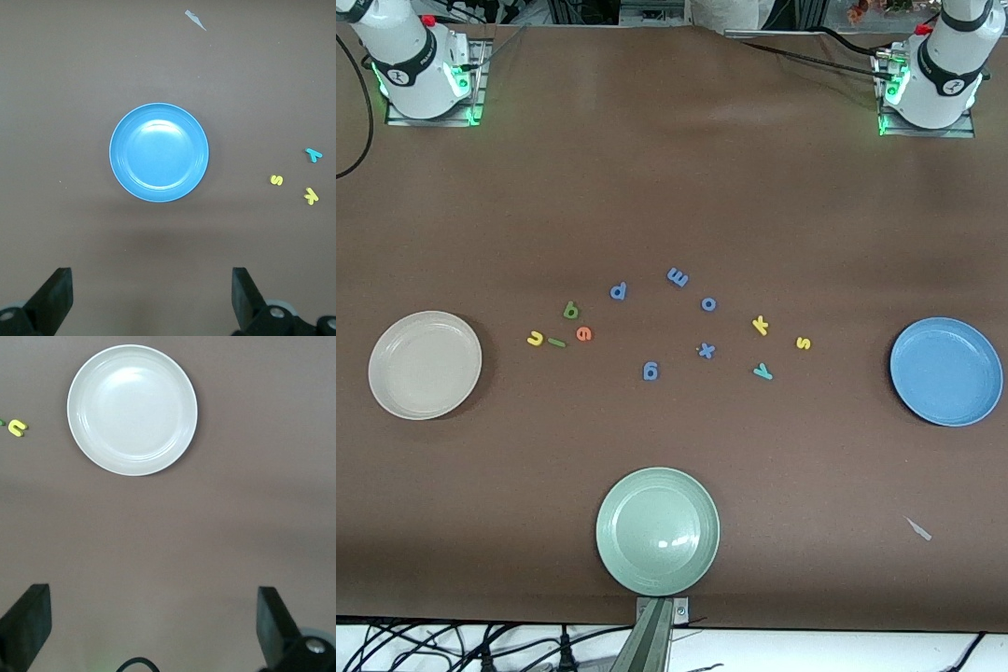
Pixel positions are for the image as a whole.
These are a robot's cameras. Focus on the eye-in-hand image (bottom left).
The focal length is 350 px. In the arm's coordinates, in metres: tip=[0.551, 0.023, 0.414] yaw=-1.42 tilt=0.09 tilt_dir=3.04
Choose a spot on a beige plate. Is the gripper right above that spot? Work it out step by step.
Beige plate: pixel (131, 410)
Where the gripper would land: (176, 453)
Error right in the image ≈ -0.070 m
Error up in the image ≈ 0.068 m
Image right, in the arm's axes = (cos(yaw), sin(yaw)) = (cos(-1.42), sin(-1.42)) = (0.150, -0.989)
Image up, in the arm's axes = (-sin(yaw), cos(yaw)) = (0.989, 0.150)
Move = error right × image right + error up × image up = -0.070 × (0.150, -0.989) + 0.068 × (0.989, 0.150) = (0.057, 0.079) m
New position = tip + move = (0.551, 0.023) + (0.057, 0.079) = (0.608, 0.102) m
Distance to move = √(0.057² + 0.079²) = 0.097 m
Lined up (within 0.02 m)? 0.097 ≥ 0.02, so no
